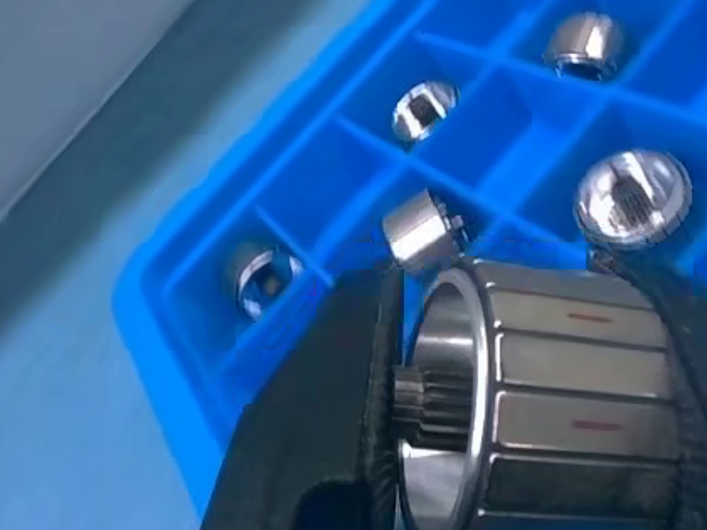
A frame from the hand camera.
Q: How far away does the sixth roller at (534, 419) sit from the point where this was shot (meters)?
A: 0.065 meters.
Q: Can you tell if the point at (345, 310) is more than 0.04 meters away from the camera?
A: Yes.
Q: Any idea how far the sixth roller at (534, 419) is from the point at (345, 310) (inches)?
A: 1.0 inches.
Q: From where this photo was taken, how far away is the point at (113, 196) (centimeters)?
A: 48.3 centimeters.
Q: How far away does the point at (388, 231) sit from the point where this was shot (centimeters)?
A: 23.0 centimeters.
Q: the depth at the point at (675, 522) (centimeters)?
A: 6.5 centimeters.
